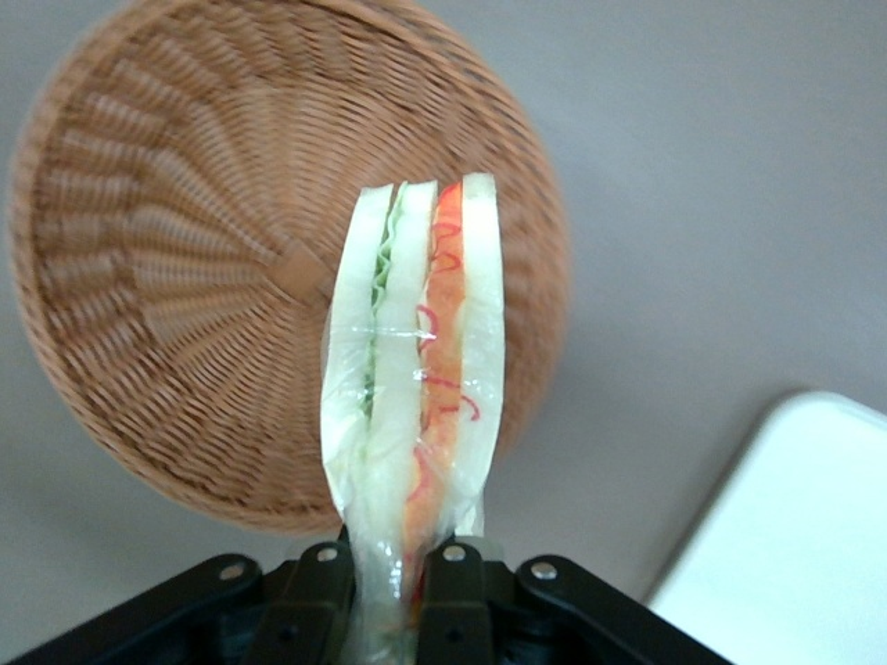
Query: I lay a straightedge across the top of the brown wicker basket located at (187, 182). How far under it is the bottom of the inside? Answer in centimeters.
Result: 4.8 centimeters
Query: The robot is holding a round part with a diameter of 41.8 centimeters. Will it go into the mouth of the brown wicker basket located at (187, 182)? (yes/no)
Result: No
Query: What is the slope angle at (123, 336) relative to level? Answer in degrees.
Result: 59 degrees
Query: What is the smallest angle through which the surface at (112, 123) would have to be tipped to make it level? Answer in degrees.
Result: 58 degrees
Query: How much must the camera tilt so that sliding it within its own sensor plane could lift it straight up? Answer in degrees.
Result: 77 degrees
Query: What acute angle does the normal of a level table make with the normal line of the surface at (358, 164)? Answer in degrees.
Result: 1 degree
